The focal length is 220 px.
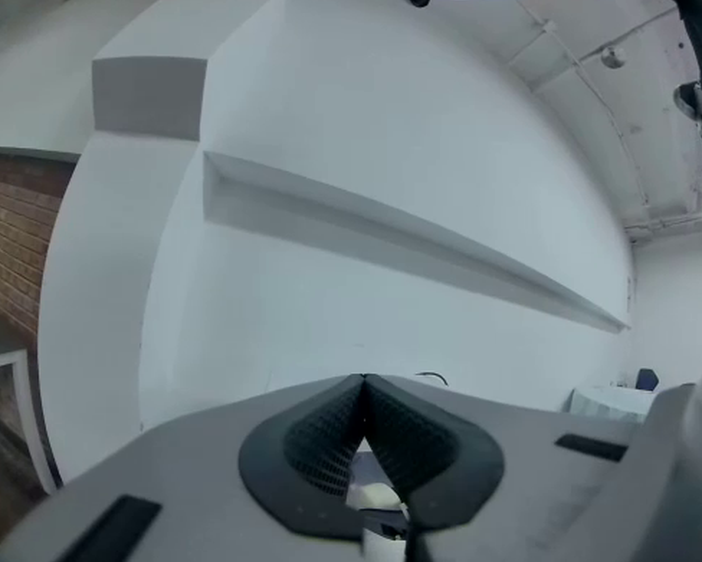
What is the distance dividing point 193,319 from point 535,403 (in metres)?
1.87

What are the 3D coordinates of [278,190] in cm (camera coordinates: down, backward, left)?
(-29.7, -66.6, 24.2)

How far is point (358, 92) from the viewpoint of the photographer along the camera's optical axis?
56.3 cm

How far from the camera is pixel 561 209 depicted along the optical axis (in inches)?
34.45

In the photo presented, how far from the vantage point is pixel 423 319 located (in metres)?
0.81

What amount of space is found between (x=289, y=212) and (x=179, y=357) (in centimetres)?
58.9

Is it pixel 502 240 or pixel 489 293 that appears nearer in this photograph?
pixel 502 240

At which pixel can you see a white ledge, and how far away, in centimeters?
(407, 237), 79.9 centimeters

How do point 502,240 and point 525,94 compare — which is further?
point 525,94

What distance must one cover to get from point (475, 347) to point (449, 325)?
19.8 cm

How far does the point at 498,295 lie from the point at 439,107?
886 mm

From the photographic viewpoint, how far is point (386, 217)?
697 millimetres

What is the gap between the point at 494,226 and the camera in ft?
2.29

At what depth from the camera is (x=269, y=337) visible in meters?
0.66

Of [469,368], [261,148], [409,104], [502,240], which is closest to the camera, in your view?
[261,148]

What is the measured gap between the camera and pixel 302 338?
0.68m

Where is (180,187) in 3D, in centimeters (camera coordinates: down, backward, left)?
(-21.9, -42.3, 41.3)

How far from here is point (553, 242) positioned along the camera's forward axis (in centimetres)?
82.3
